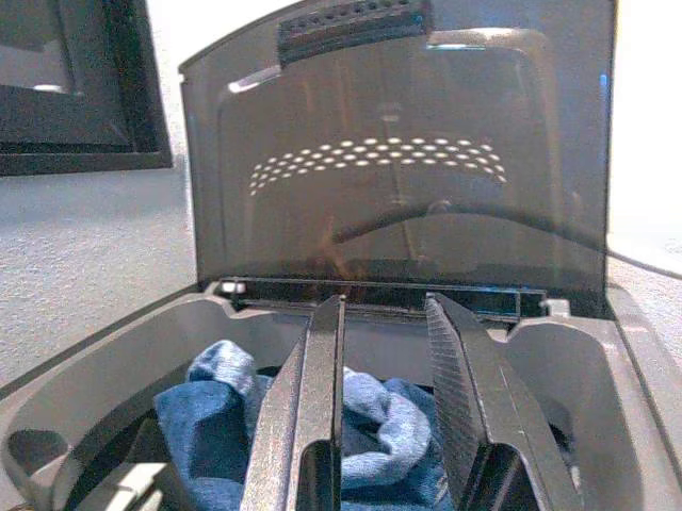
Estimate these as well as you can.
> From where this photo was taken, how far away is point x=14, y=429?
29.9cm
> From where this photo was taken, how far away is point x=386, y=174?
41.4cm
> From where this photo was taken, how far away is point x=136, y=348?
42.2cm
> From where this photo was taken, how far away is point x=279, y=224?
47.4cm
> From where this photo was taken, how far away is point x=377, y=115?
40.6cm
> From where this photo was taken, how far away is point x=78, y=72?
57.7cm
